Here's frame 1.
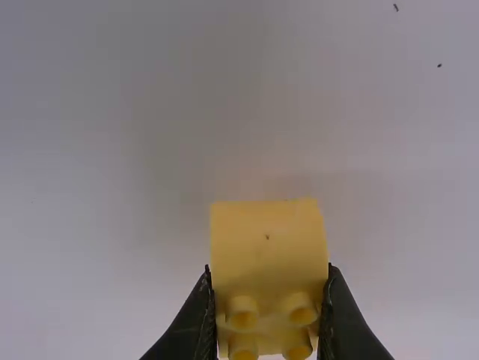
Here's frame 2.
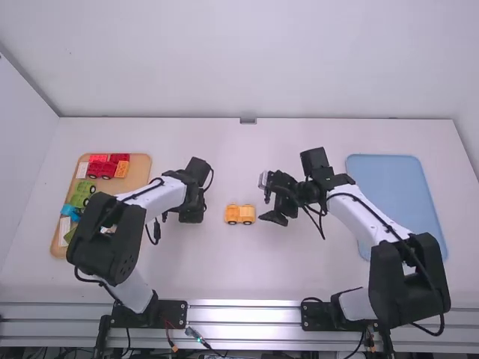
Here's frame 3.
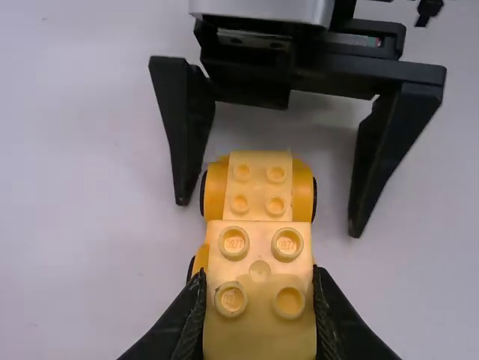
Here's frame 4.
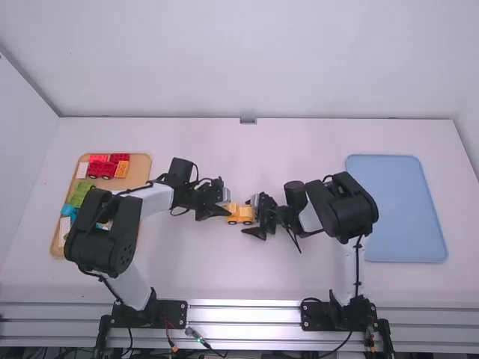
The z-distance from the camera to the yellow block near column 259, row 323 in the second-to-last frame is 3.2 inches.
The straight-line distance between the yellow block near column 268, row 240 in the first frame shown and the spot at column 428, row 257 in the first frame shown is 3.8 inches.
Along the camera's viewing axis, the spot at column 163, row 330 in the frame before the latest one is 2.4 inches out.
